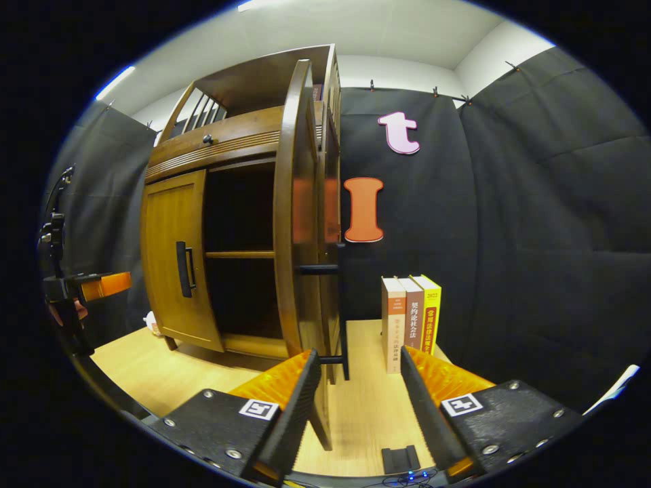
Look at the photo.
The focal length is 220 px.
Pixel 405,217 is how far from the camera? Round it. 0.93 metres
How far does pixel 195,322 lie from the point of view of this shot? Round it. 0.48 metres
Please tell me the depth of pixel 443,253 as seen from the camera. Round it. 0.89 metres
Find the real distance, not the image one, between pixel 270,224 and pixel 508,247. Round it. 1.01 metres
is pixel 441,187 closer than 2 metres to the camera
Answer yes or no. Yes
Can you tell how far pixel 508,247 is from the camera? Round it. 0.67 metres
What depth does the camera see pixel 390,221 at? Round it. 0.94 metres
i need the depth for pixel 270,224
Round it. 0.85 metres
